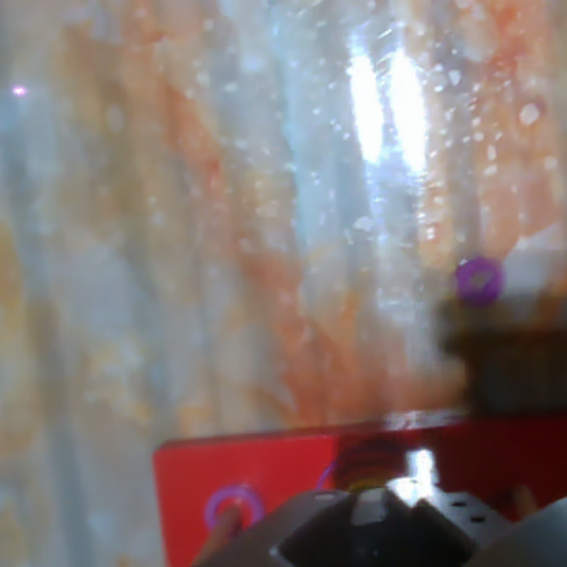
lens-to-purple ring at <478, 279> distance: 12.0 inches.
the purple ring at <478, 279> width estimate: 0.7 inches.
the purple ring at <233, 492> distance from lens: 12.0 inches.
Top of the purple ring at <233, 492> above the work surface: 0.6 inches.
